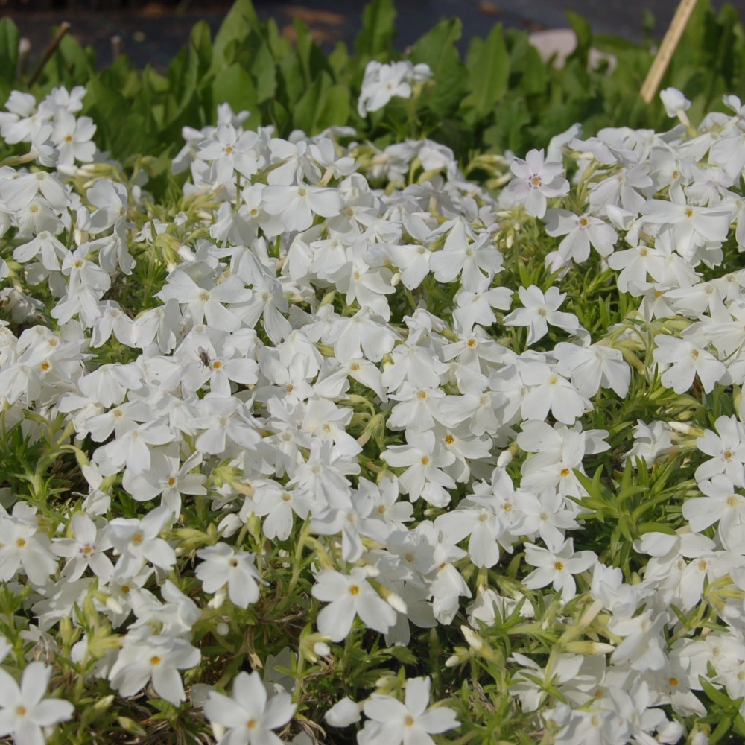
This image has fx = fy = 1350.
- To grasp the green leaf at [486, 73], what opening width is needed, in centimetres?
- Close to 1.9 centimetres.
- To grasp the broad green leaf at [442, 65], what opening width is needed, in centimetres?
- Close to 1.9 centimetres.
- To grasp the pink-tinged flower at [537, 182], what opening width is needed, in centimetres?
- Close to 2.0 centimetres.
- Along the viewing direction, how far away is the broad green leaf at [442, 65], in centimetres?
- Around 54.6 centimetres.
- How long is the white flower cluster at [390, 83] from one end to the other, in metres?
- Approximately 0.029 metres.
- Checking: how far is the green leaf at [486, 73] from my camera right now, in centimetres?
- Roughly 58.0 centimetres from the viewpoint.
